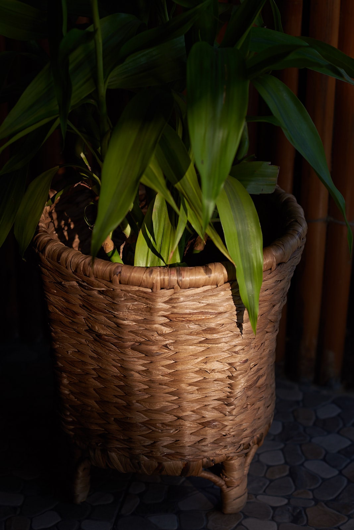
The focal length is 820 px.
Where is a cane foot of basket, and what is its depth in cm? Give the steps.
Pixel: (236, 482)
Edges: (228, 513), (255, 444)
Size in the image = sqrt((255 - 228)**2 + (513 - 444)**2) = 74 px
Physical size ~ 10.5 cm
Depth = focal length * physical size / size in the image = 820 * 10.5 / 74 = 116.4 cm
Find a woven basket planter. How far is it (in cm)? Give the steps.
Pixel: (164, 356)
Edges: (58, 202), (246, 497)
Size in the image = sqrt((246 - 58)**2 + (497 - 202)**2) = 350 px
Physical size ~ 44.4 cm
Depth = focal length * physical size / size in the image = 820 * 44.4 / 350 = 104.0 cm
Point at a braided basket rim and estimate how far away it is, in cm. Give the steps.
Pixel: (173, 273)
Edges: (37, 251), (302, 243)
Size in the image = sqrt((302 - 37)**2 + (251 - 243)**2) = 265 px
Physical size ~ 31.2 cm
Depth = focal length * physical size / size in the image = 820 * 31.2 / 265 = 96.5 cm
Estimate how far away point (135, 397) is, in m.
1.03
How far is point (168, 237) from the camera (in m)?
1.02
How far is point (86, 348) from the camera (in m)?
1.03
